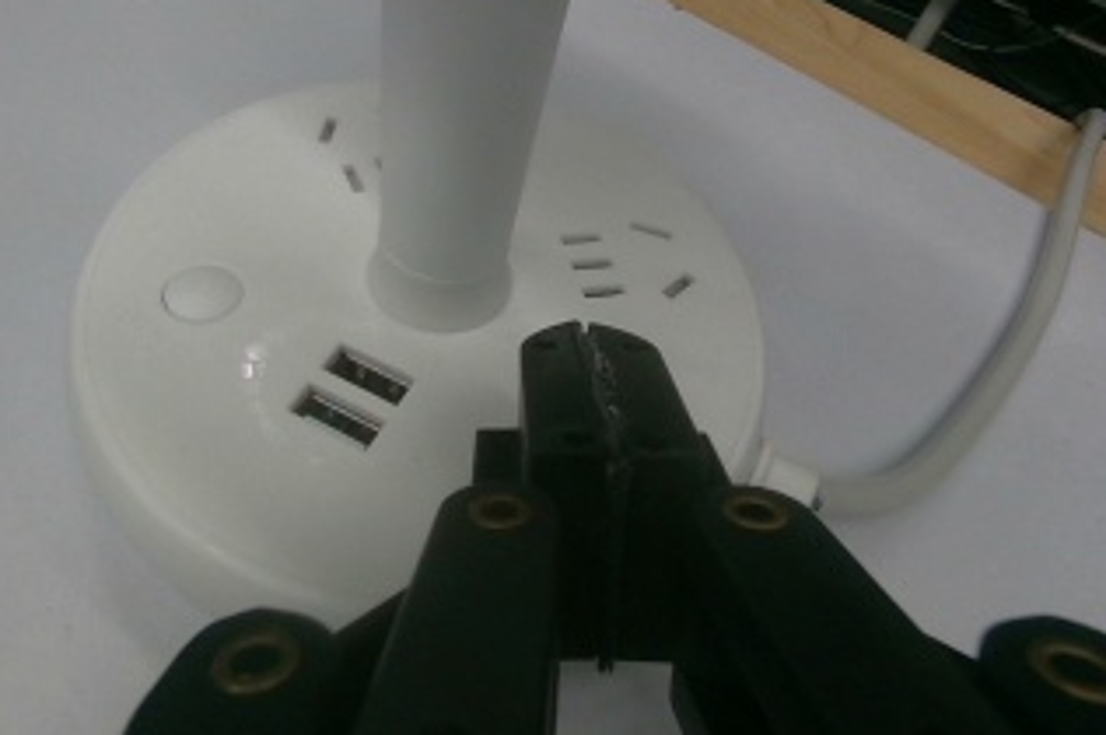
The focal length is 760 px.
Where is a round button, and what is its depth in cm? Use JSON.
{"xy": [201, 292], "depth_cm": 12.1}
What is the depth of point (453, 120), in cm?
8.7
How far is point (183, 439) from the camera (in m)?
0.106
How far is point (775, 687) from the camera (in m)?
0.056
